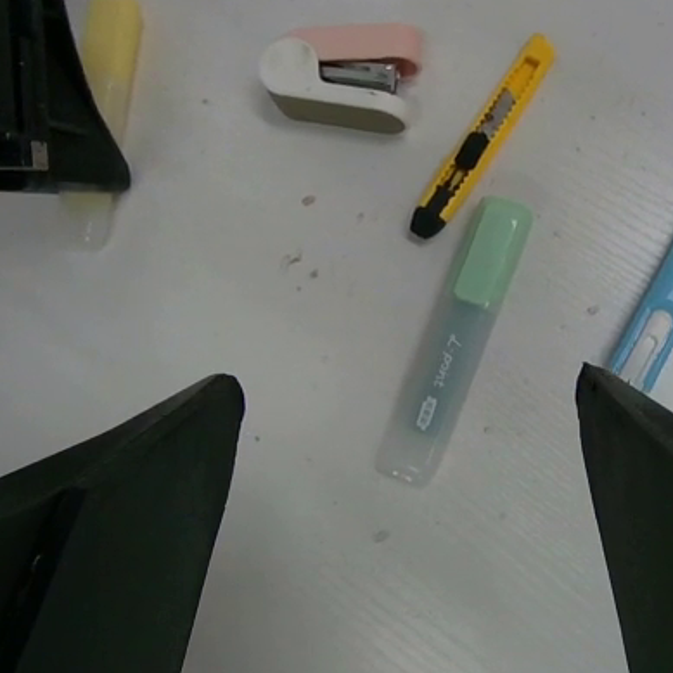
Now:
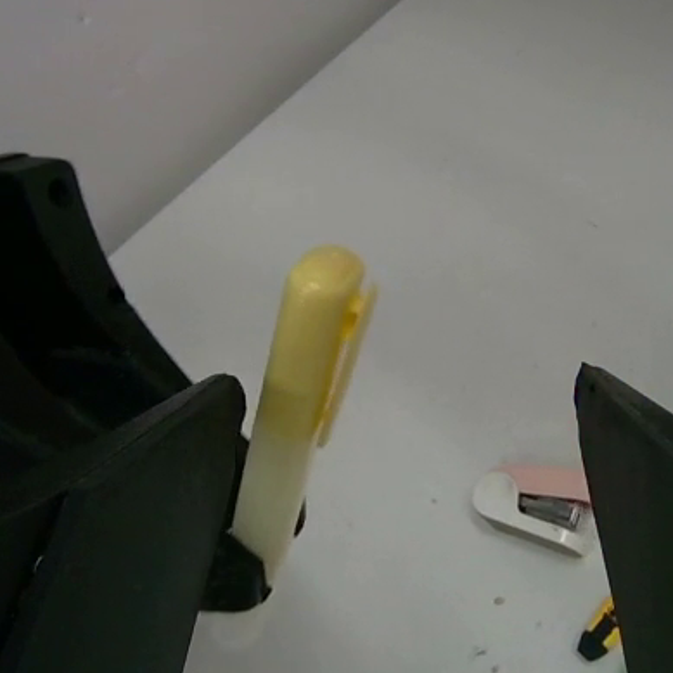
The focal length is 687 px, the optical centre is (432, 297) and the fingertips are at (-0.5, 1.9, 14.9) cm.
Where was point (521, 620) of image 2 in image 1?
[338, 216]
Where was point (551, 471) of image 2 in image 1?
[357, 31]
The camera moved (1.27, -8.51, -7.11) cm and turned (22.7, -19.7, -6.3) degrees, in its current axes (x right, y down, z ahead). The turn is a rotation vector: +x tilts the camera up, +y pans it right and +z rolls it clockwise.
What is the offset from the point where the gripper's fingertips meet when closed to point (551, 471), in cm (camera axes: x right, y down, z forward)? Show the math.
Match in image 1: (357, 31)
Lens distortion: small
With the camera's turn undone = (357, 31) rotated by (-22.7, 19.7, 6.3) degrees = (610, 321)
Parallax in y = 321 - 471 = -150 px
Pixels from centre = 321 - 297 = 24 px
Depth = (focal length * move down - pixels from centre * move ahead) / parallax = (687 * (-8.51) - 24 * (-7.11)) / (-150) = (-5846.37 - (-170.64)) / (-150) = -5675.73 / (-150) = 37.8 cm
Right of the camera = (x - centre x) * depth / focal length = (551 - 432) * 37.8 / 687 = 6.5 cm
Down from the camera = (y - centre y) * depth / focal length = (471 - 297) * 37.8 / 687 = 9.6 cm
Offset = (right, down, depth) - fingertips = (6.5, 9.6, 37.8) - (-0.5, 1.9, 14.9) = (7.0, 7.7, 22.9) cm
Would the fingertips close on that exact spot? no
